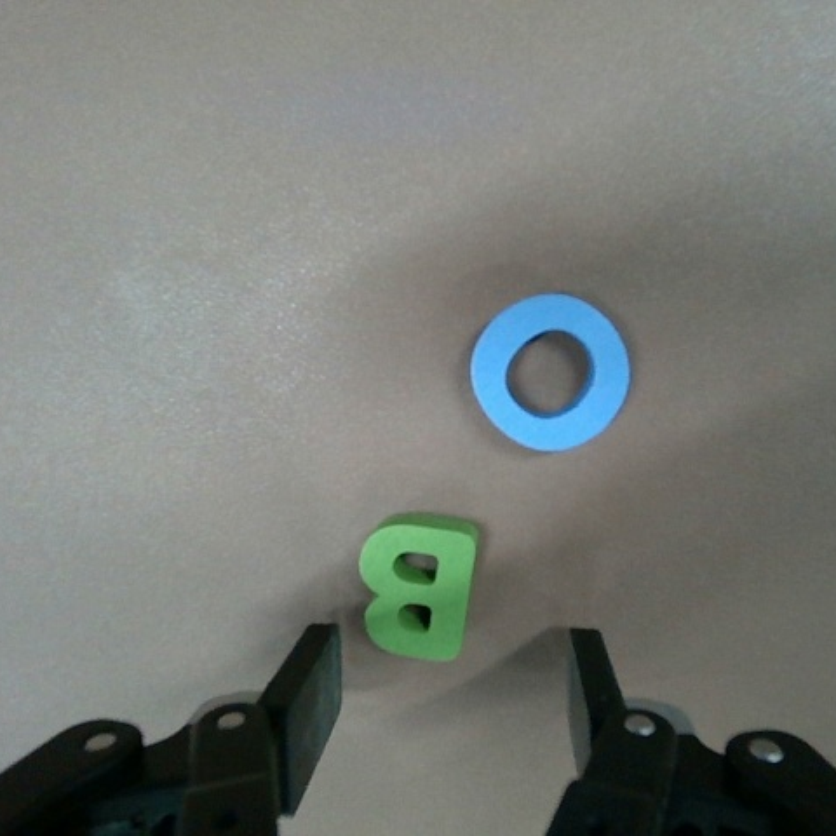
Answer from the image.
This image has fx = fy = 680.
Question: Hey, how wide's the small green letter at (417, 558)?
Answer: Maybe 2.4 centimeters.

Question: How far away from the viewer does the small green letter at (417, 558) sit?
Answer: Its depth is about 15.4 centimeters.

